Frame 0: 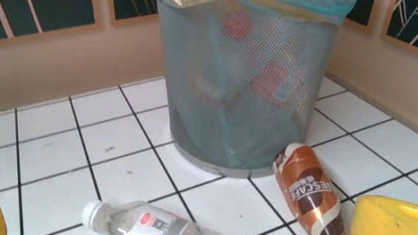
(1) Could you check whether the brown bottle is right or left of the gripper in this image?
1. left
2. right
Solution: 2
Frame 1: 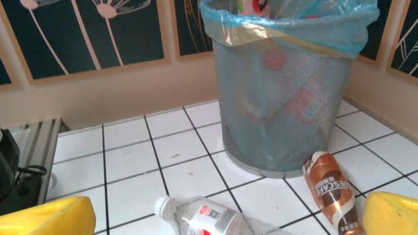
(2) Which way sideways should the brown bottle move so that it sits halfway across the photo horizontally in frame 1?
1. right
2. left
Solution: 2
